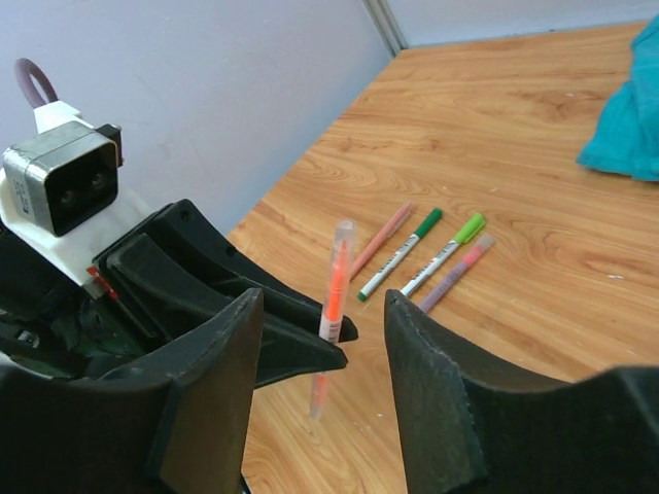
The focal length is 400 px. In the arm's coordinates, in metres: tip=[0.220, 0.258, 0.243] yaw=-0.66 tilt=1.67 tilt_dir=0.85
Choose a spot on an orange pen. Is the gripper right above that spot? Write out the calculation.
Orange pen: pixel (331, 316)
Spot straight below the gripper: (485, 475)
Error right in the image ≈ -0.012 m
Error up in the image ≈ 0.019 m
Image right, in the arm's axes = (cos(yaw), sin(yaw)) = (cos(-0.66), sin(-0.66)) = (0.790, -0.613)
Image up, in the arm's axes = (-sin(yaw), cos(yaw)) = (0.613, 0.790)
Move = error right × image right + error up × image up = -0.012 × (0.790, -0.613) + 0.019 × (0.613, 0.790) = (0.002, 0.022) m
Target = tip + move = (0.220, 0.258) + (0.002, 0.022) = (0.222, 0.280) m
Length of the move = √(0.002² + 0.022²) = 0.022 m
Lined up (within 0.02 m)? 0.022 ≥ 0.02, so no
